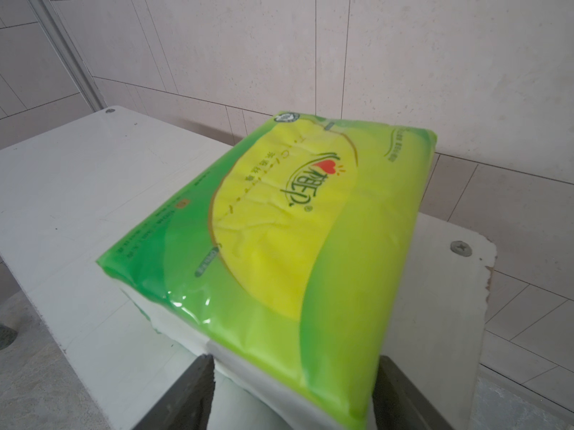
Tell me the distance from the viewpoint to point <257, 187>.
10.7 cm
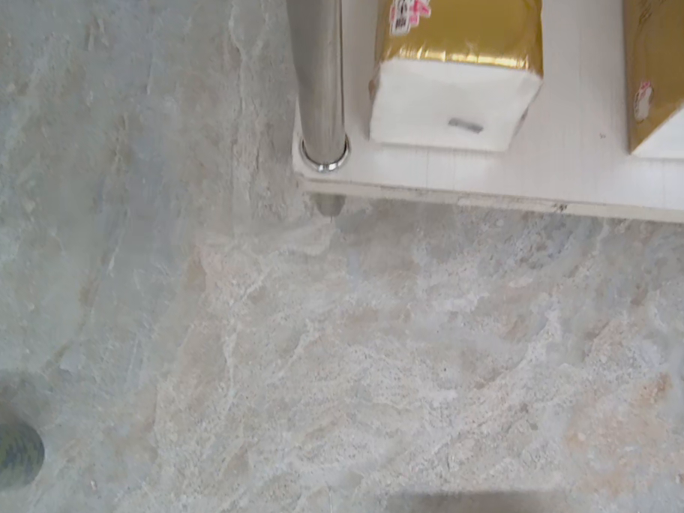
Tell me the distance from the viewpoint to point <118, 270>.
36.5 cm
